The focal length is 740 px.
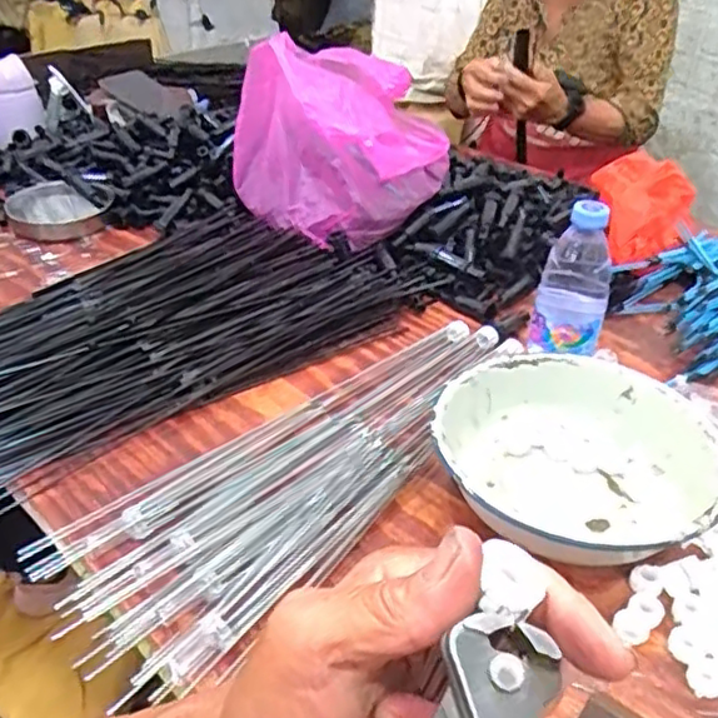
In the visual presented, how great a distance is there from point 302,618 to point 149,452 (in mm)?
432

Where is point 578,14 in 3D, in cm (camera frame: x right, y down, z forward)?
(39.2, -61.5, 132.5)

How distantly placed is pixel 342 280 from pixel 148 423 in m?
0.256

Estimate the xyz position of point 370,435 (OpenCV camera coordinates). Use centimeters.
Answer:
(1.0, 6.6, 63.3)

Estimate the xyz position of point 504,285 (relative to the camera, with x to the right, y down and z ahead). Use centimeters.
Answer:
(16.3, -8.2, 82.9)

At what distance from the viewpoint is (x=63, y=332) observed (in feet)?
2.232

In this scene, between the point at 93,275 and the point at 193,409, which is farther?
the point at 93,275

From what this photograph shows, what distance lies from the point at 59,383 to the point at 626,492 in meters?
0.479

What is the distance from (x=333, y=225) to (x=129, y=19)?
218.7 centimetres

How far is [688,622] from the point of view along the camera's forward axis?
47.9 centimetres

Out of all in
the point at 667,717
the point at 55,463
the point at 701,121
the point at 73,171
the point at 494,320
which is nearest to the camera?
the point at 667,717

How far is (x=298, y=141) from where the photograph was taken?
2.669 feet

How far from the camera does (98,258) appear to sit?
882 millimetres

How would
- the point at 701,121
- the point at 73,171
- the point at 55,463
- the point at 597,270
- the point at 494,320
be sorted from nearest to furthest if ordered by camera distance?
the point at 55,463 → the point at 597,270 → the point at 494,320 → the point at 73,171 → the point at 701,121

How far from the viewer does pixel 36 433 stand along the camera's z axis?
1.988 feet

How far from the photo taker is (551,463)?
0.612 m

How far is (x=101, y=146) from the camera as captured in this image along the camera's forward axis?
104.7 centimetres

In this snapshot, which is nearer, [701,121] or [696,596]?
[696,596]

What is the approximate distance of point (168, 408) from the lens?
64.6 centimetres

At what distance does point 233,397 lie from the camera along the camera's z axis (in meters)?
0.673

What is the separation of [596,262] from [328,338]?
0.862 feet

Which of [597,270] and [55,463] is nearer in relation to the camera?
[55,463]

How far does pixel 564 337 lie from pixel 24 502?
48.2 centimetres
